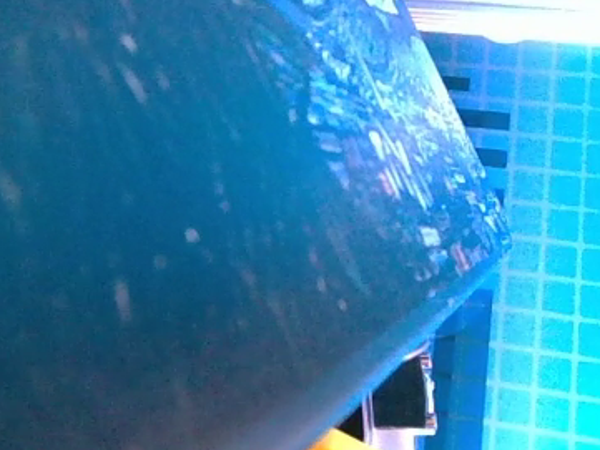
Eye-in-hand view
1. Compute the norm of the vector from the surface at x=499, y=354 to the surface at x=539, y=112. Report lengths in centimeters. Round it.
26
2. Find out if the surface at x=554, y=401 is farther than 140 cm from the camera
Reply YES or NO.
NO
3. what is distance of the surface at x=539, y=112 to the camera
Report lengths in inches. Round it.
29
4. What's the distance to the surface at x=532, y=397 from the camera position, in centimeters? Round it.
66
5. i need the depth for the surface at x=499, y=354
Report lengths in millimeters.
671
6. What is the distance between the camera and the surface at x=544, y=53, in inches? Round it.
29
